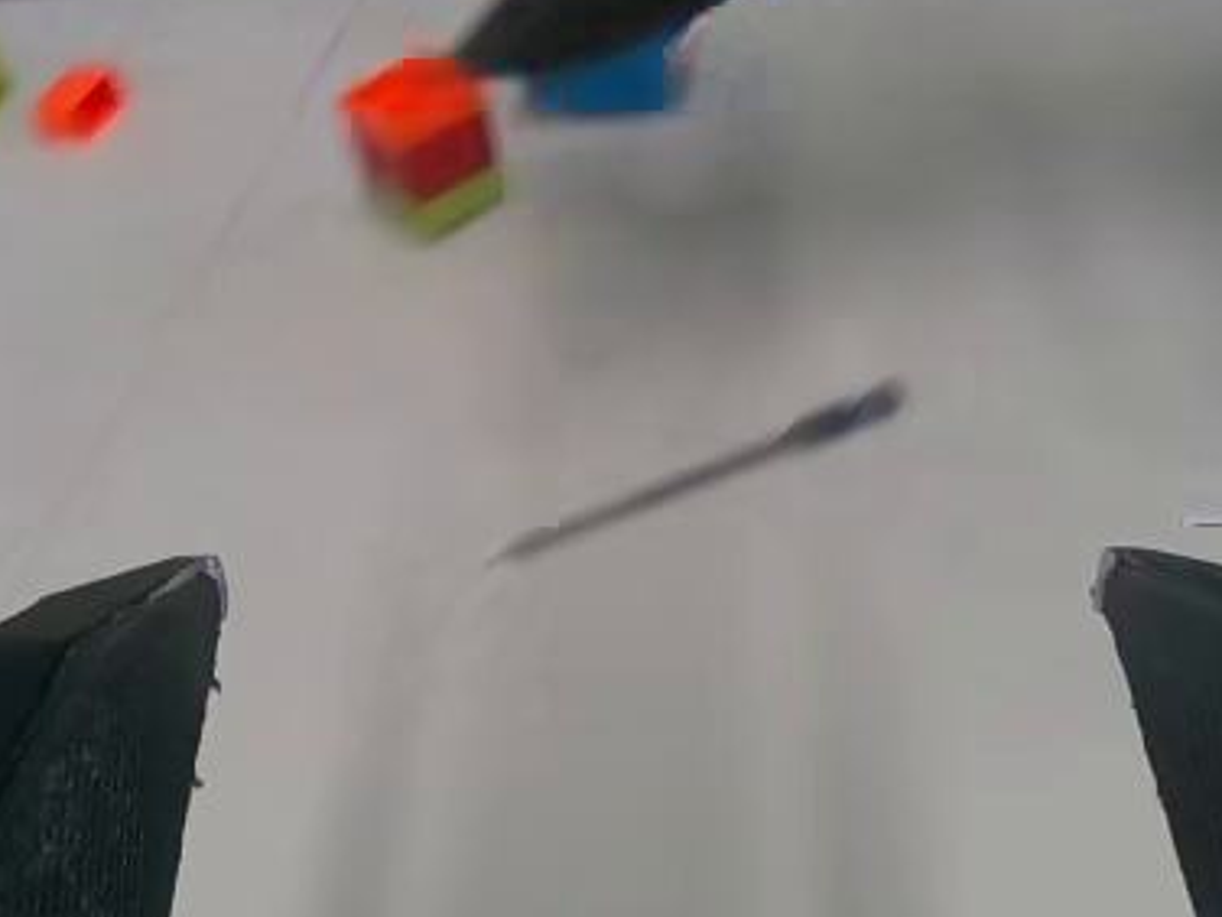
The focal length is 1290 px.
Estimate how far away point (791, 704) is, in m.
0.237
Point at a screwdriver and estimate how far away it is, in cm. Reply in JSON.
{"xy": [843, 417], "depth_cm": 28.6}
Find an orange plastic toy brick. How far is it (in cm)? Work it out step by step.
Location: (86, 99)
Edge pixels: (40, 102), (121, 102)
Apparent size = 121 - 40 = 81 px
Physical size: about 2.9 cm
Distance from the camera = focal length * physical size / apparent size = 1290 * 2.9 / 81 = 46.2 cm
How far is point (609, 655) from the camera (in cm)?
25.4
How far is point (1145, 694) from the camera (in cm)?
9.7
